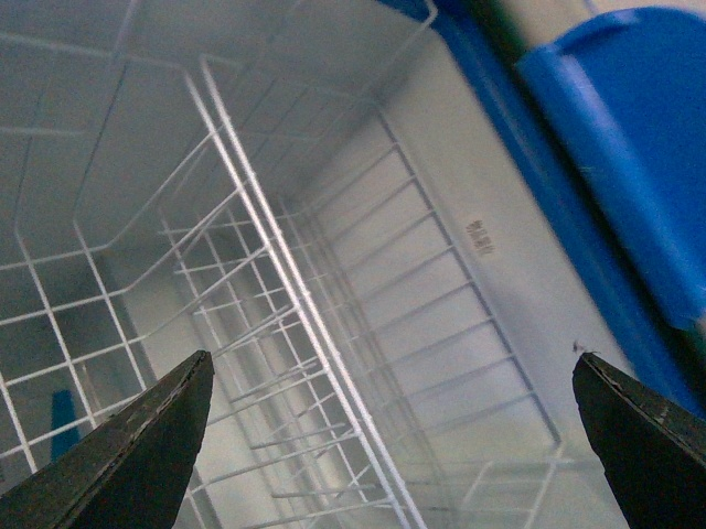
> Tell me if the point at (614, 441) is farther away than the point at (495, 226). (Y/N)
N
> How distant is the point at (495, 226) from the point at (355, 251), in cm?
Estimated: 16.7 cm.
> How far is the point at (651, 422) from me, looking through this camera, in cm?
Close to 7.5 cm.
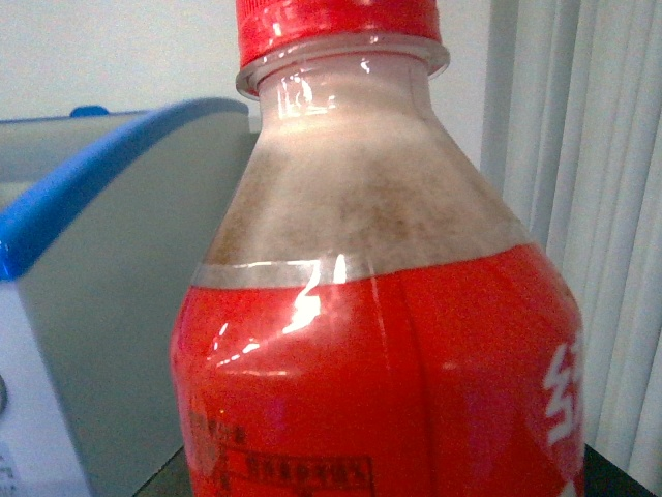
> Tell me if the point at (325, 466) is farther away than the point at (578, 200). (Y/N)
N
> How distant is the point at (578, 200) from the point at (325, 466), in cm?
Estimated: 57.5 cm.
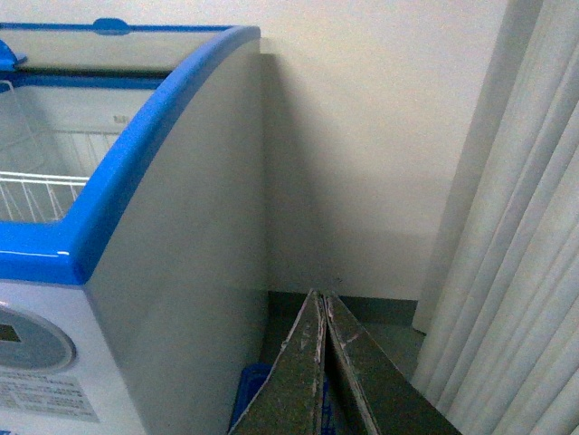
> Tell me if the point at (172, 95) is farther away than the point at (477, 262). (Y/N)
N
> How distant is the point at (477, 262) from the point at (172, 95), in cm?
Estimated: 53.6 cm.
